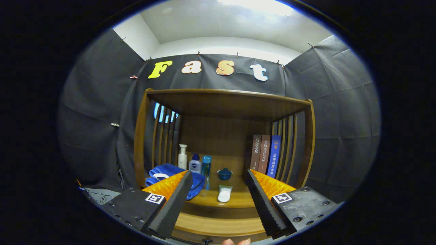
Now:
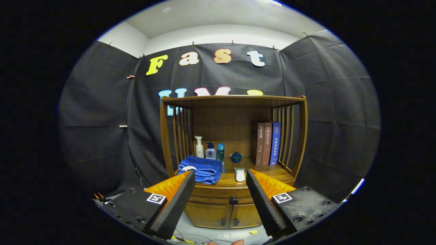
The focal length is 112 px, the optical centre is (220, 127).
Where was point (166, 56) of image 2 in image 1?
[170, 62]
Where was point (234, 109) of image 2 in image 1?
[228, 119]
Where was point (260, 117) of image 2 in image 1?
[257, 131]
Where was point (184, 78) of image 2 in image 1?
[184, 86]
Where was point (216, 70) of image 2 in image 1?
[216, 81]
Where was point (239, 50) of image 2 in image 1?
[243, 63]
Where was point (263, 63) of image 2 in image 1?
[265, 77]
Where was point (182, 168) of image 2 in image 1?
[153, 175]
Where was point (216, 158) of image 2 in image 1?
[201, 172]
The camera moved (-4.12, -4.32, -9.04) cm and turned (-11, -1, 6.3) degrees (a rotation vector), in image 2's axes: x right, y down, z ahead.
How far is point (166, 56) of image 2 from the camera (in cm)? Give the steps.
In image 1: (170, 62)
Lens distortion: too large to triangulate
Depth: about 100.1 cm
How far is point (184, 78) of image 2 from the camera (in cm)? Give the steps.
In image 1: (184, 86)
Lens distortion: too large to triangulate
Depth: about 101.5 cm
